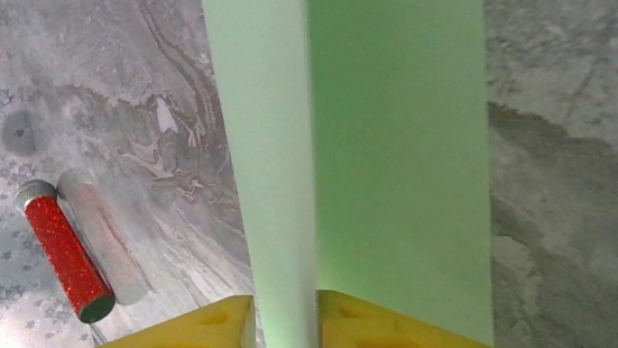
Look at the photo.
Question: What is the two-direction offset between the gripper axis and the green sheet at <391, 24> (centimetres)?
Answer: Move the gripper 2.4 cm to the right and 5.5 cm up.

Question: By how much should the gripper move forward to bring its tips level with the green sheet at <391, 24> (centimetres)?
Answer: 3.0 cm from the fingertips.

